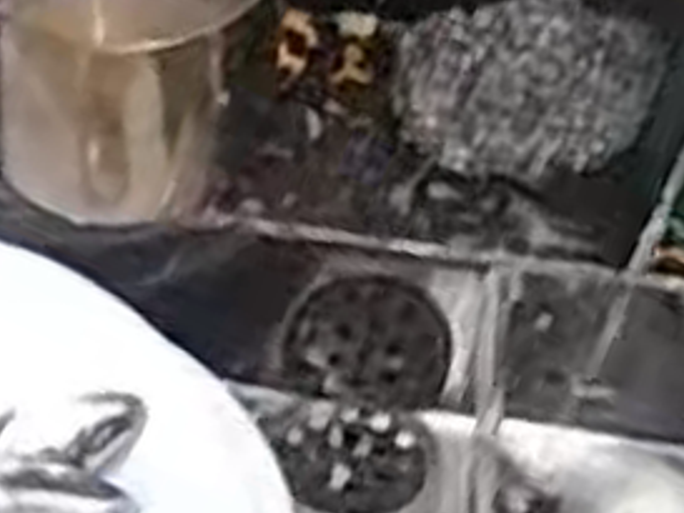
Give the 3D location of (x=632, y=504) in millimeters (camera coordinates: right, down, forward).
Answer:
(121, 104, 729)

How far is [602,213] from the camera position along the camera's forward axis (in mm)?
667

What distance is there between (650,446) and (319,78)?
21.4cm

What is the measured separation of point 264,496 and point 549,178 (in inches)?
6.36

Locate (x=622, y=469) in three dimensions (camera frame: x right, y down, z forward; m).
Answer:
(0.119, 0.091, 0.742)

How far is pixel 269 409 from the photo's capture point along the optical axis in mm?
750

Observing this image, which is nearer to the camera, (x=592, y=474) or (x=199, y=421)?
(x=199, y=421)

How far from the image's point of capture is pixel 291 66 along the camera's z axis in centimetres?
69.7

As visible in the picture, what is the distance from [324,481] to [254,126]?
0.160 meters

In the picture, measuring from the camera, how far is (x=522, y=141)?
0.660 meters

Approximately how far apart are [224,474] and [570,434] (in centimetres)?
17.1

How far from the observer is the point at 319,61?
707 mm

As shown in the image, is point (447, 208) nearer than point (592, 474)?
Yes

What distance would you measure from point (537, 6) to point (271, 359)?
19.8 cm

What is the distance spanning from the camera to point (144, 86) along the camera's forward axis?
63.9 centimetres

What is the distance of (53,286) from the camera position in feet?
2.246

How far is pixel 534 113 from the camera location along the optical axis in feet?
2.155

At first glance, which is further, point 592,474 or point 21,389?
point 592,474

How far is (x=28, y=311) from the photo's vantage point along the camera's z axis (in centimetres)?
67.8

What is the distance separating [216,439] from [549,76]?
185mm

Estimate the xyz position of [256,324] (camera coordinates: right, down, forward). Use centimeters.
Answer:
(-3.7, 2.9, 74.7)
